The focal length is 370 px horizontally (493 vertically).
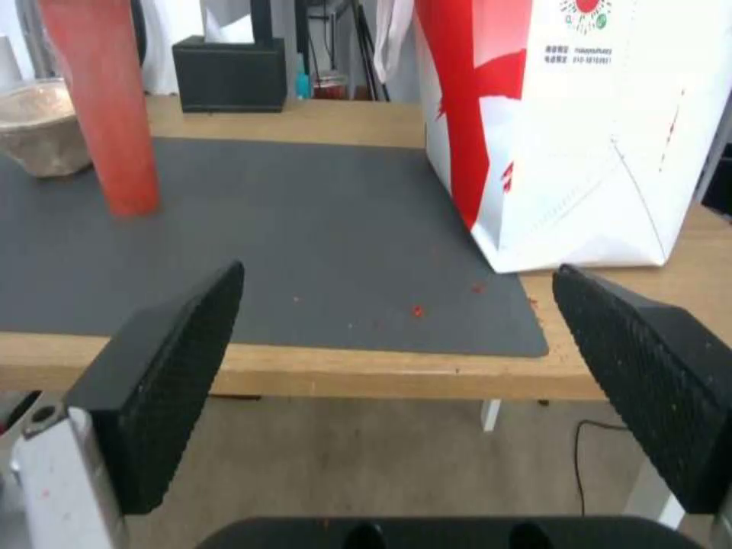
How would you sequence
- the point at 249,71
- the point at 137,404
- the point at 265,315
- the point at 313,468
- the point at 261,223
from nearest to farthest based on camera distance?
1. the point at 137,404
2. the point at 265,315
3. the point at 261,223
4. the point at 249,71
5. the point at 313,468

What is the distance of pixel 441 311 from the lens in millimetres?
341

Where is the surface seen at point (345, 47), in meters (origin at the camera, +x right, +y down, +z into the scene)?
(-0.170, -1.357, 2.961)

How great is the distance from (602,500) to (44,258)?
1.457 meters

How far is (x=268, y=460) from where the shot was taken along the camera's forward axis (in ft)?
3.893

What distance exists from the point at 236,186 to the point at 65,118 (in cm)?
21.3

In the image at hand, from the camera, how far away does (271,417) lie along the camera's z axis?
128.9cm

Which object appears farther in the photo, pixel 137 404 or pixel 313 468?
pixel 313 468

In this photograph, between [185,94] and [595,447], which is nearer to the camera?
[185,94]

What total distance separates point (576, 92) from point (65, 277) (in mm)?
493

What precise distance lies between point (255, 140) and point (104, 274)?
349 mm

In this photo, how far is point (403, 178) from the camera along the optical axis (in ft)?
1.850

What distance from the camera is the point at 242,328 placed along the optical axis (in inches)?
12.48

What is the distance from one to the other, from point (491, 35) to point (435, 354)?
21.6cm

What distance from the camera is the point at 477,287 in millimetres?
370

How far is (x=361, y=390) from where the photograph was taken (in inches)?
11.56

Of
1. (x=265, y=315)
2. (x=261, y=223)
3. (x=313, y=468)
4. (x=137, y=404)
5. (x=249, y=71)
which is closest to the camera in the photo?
(x=137, y=404)

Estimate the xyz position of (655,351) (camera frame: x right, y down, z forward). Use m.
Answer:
(0.063, 0.013, 0.080)

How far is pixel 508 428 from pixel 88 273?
131.9cm

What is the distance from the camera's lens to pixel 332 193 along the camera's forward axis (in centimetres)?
51.5

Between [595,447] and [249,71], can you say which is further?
[595,447]

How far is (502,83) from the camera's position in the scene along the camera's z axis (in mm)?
331

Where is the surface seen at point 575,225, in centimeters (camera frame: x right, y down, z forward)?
(20.8, -3.7, 37.0)
